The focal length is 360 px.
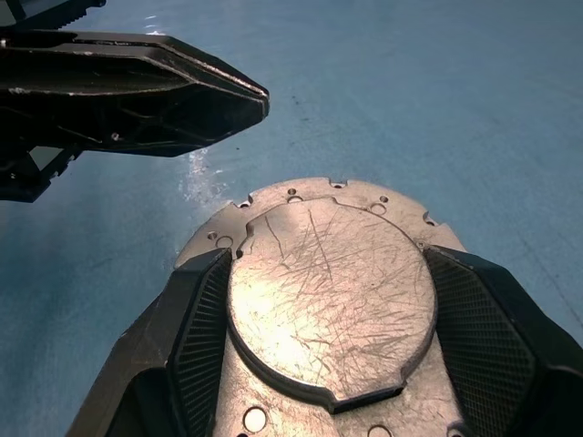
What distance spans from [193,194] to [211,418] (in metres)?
0.121

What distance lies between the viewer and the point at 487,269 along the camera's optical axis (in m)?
0.081

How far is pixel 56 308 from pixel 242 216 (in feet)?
0.283

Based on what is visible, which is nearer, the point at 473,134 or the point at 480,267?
the point at 480,267

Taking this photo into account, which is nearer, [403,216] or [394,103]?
[403,216]

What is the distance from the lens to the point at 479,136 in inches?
8.28

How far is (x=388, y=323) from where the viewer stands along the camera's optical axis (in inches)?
3.29

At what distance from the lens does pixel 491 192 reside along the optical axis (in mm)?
179

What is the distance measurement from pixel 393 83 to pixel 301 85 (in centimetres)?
6.5

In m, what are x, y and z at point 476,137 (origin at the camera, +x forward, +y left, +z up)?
(0.210, -0.111, 0.048)

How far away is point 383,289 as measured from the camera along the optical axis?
0.295 feet

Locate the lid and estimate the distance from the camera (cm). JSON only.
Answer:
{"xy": [319, 291], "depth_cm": 9.0}

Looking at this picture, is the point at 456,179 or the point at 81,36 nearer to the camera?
the point at 81,36

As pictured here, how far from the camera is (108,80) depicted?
3.43 inches

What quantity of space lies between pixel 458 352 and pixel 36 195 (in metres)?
0.126

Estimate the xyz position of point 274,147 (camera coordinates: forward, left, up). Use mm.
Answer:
(205, 7, 41)

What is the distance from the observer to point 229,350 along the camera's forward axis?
8.7 centimetres

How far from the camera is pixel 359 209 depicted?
11.0cm
